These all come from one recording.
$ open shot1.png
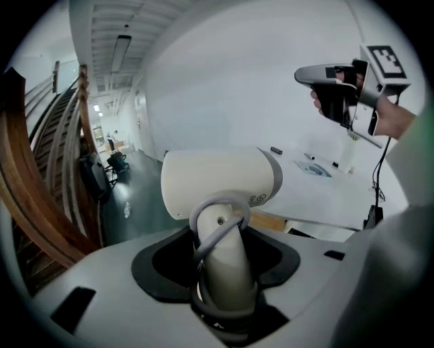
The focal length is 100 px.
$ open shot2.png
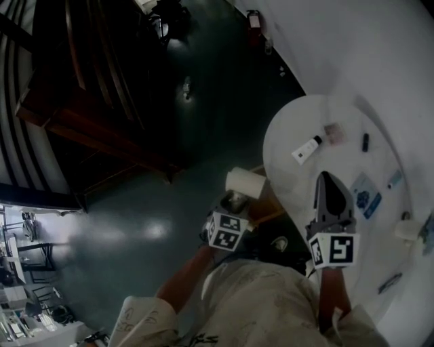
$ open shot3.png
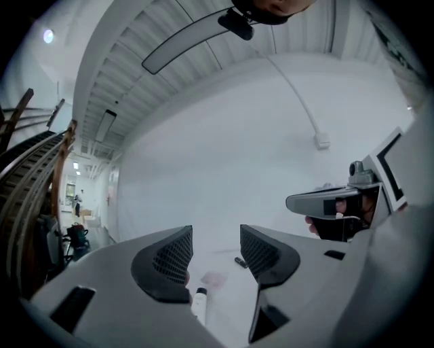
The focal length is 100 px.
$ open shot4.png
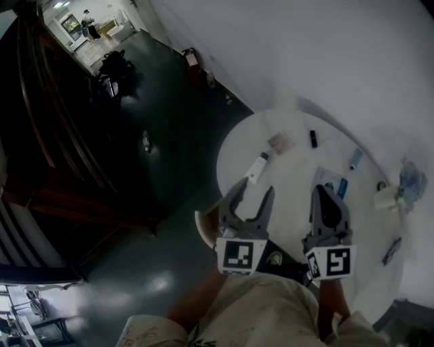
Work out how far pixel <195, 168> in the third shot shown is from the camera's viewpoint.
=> 0.82 meters
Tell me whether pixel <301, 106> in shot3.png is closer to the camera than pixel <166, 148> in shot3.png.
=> Yes
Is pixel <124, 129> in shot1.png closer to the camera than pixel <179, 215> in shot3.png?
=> No
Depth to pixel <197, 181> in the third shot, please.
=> 0.79 meters
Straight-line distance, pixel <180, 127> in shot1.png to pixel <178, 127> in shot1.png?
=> 0.05 meters
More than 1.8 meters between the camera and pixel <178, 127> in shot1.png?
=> No
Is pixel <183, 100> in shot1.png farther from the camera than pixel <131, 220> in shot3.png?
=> No
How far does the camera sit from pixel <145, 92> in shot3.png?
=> 1.09 meters
